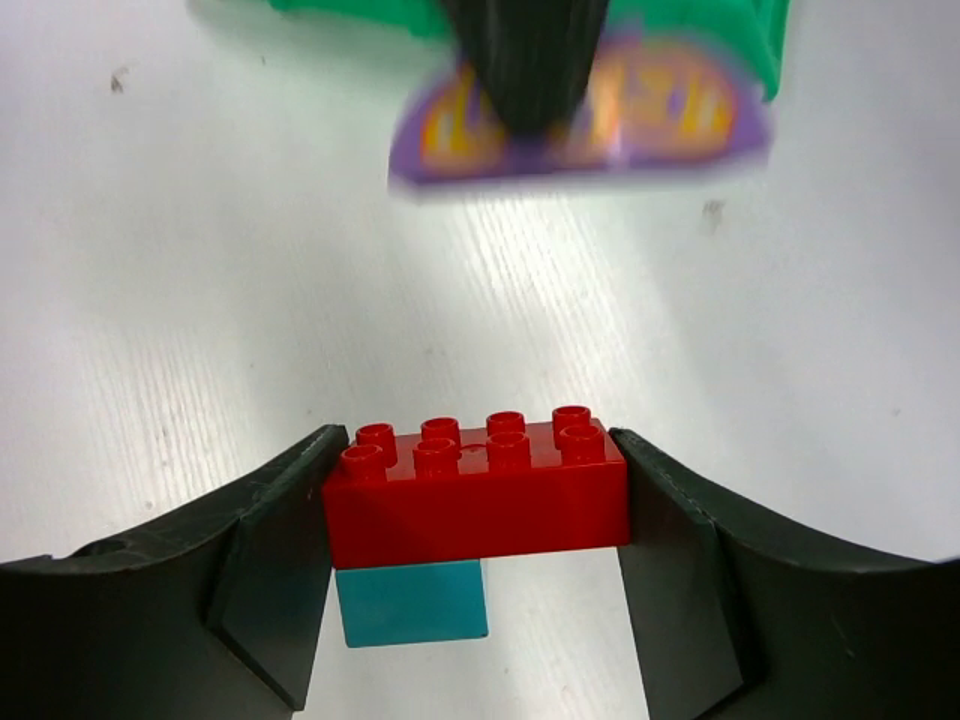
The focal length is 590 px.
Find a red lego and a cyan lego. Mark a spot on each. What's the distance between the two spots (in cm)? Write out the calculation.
Red lego: at (444, 494), depth ≈ 12.1 cm
Cyan lego: at (405, 603), depth ≈ 12.8 cm
Difference across the image ≈ 2.7 cm
Depth difference = 12.8 - 12.1 = 0.7 cm
Straight-line distance = √(difference across the image² + depth difference²) = √(2.7² + 0.7²) = 2.8 cm
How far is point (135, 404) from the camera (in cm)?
29.8
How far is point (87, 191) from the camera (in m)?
0.328
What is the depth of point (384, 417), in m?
0.298
